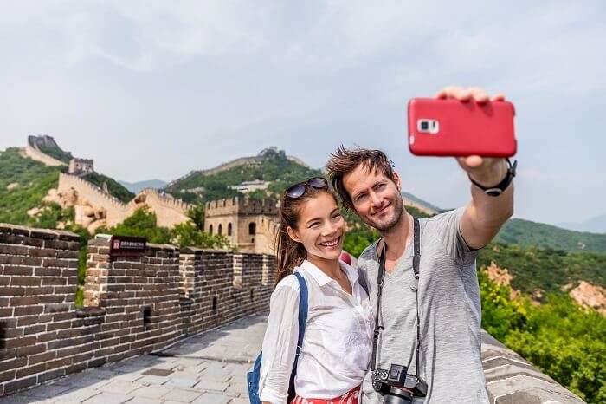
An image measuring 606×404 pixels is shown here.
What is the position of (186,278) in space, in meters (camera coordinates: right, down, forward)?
(-2.15, 1.41, 8.66)

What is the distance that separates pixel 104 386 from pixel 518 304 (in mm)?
9328

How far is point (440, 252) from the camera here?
5.92 feet

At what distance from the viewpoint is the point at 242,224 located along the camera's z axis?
141ft

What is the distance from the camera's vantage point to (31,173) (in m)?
78.4

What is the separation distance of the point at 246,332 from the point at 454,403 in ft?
26.6

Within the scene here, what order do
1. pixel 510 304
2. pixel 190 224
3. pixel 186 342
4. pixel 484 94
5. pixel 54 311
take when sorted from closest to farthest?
pixel 484 94 < pixel 54 311 < pixel 186 342 < pixel 510 304 < pixel 190 224

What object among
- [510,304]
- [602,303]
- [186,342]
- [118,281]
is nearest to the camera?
[118,281]

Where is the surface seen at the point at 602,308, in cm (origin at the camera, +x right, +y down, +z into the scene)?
(2103, 744, 3291)

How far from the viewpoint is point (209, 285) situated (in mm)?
9430

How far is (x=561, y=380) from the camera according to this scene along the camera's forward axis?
18.4 feet

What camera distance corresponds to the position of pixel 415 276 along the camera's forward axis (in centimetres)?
182

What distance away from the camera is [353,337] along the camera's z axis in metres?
2.04

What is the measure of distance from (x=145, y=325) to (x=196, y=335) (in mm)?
1938

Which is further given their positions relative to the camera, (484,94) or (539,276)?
(539,276)

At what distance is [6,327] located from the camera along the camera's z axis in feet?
14.5

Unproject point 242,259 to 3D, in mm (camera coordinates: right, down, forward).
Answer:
(-1518, 1453, 11844)

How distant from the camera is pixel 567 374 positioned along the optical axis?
5.59 meters

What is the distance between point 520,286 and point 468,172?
3936cm

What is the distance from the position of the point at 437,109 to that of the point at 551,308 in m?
12.5

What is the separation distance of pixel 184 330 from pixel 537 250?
48277 millimetres

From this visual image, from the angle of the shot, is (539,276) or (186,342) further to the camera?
(539,276)

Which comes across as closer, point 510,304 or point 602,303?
point 510,304
